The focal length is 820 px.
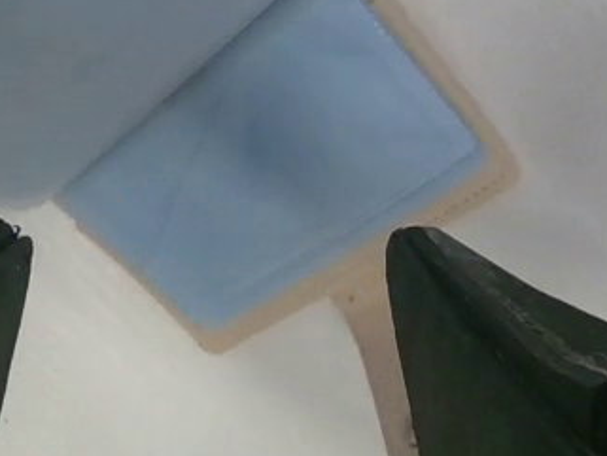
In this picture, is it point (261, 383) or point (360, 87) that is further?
point (261, 383)

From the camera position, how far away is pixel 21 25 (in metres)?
0.14

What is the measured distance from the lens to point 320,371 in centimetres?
24.2

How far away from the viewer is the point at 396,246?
151 mm

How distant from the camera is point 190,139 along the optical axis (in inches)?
8.53

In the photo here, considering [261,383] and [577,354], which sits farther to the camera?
[261,383]

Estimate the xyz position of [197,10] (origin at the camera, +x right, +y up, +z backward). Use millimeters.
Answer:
(-24, 49, -180)

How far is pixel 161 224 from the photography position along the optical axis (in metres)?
0.23

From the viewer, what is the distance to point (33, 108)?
0.574 feet

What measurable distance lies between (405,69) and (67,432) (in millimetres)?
167

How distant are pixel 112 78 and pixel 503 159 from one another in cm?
9.7

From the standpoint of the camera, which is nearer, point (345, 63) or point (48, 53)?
point (48, 53)

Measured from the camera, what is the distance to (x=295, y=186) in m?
0.21

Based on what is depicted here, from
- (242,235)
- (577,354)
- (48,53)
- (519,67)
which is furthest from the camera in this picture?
(242,235)

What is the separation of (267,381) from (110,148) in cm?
8.3

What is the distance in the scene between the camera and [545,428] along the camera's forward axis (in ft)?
0.28

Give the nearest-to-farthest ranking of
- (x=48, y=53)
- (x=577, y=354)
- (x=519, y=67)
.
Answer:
(x=577, y=354)
(x=48, y=53)
(x=519, y=67)

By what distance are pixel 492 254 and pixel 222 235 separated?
7.0 cm

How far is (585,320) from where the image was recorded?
0.10 metres

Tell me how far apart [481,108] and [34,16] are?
0.360 ft

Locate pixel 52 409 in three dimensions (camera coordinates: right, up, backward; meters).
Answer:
(-0.084, -0.060, -0.270)

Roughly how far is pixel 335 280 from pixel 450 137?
0.163 feet

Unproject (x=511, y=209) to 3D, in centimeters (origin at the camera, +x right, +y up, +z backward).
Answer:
(5.1, 0.5, -21.1)
